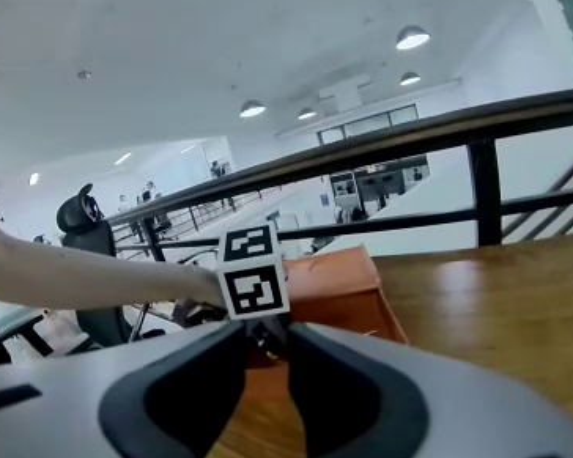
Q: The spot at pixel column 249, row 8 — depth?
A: 245 cm.
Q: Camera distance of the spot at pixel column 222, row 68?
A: 366 cm.
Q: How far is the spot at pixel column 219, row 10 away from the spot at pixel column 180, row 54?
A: 97 cm.
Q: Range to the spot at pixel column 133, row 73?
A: 280 cm.
